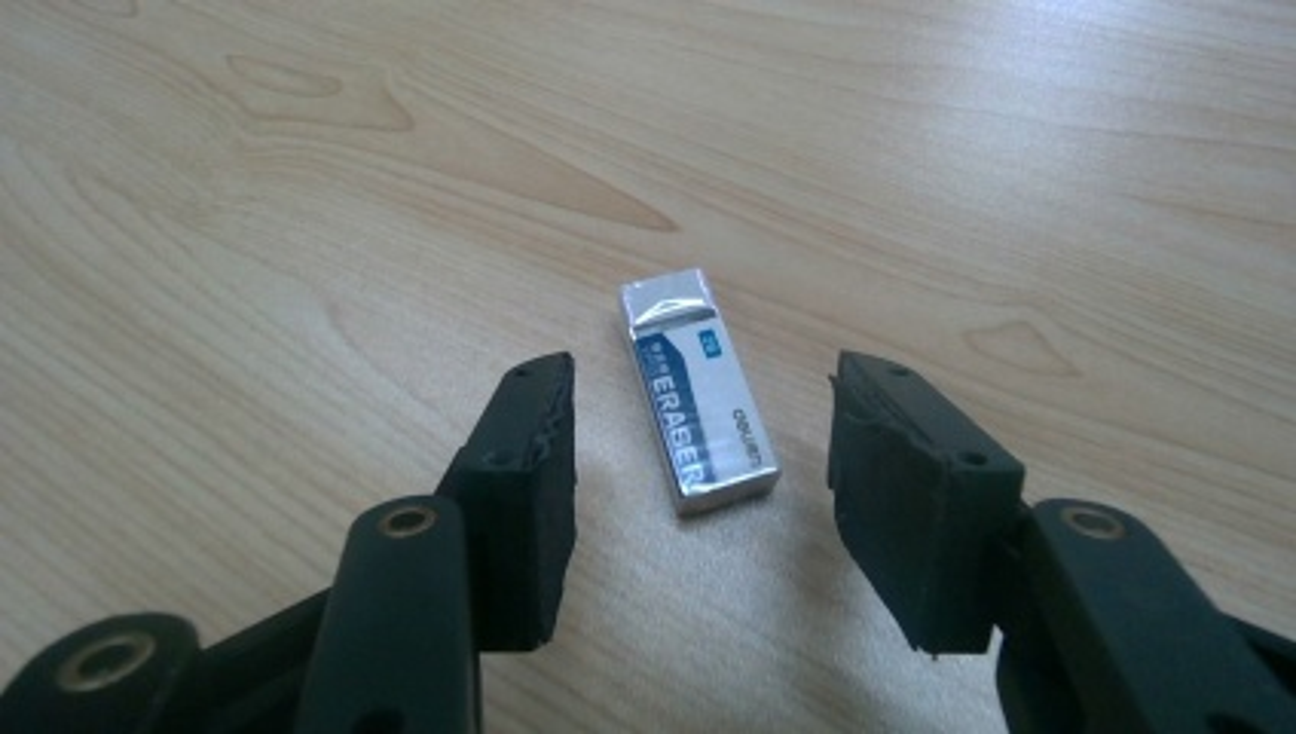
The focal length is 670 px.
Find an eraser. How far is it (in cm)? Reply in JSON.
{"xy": [698, 386], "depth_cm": 11.7}
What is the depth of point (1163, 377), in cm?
12.7
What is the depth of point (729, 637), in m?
0.108
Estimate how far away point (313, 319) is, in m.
0.138
